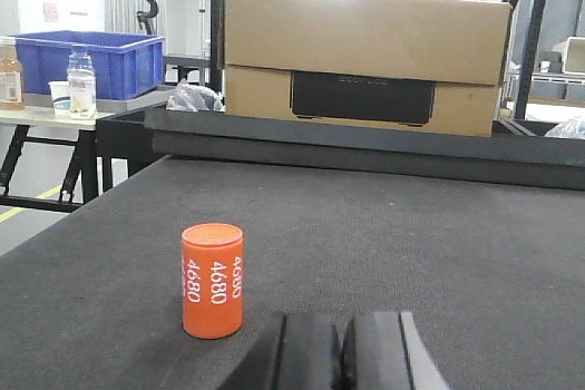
Operator: Estimate the real-world distance between the blue crate and the cardboard box.
[A] 89.1 cm [B] 185.5 cm [C] 386.0 cm
Robot: [A] 89.1 cm
Operator: Quick check: the orange cylinder wider than 8 cm?
[A] Yes [B] No
Robot: [B] No
Operator: What depth does the camera see the blue crate at?
[A] 81.7 cm [B] 153.2 cm
Robot: [B] 153.2 cm
Operator: Guess the length of the orange cylinder.
[A] 1.6 cm [B] 2.8 cm [C] 4.9 cm [D] 8.8 cm
Robot: [D] 8.8 cm
Operator: Which of these is closer to the viewer: the cardboard box or the pale side table?
[A] the cardboard box [B] the pale side table
Robot: [A] the cardboard box
